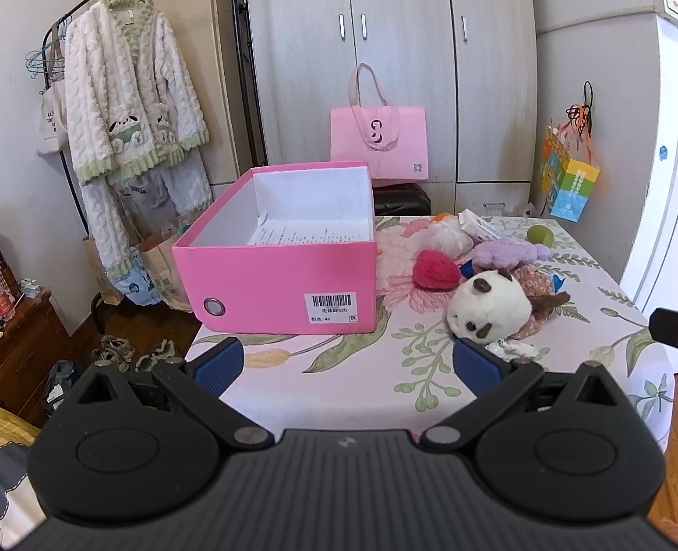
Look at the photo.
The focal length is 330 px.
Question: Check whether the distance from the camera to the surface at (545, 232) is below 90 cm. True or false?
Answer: True.

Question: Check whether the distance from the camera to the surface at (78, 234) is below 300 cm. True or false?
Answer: True.

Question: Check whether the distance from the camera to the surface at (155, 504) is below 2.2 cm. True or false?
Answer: False.

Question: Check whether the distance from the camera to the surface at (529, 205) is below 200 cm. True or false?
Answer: True.

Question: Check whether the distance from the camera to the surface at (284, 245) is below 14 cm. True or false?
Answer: False.

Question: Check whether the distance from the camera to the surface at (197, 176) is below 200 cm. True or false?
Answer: True.

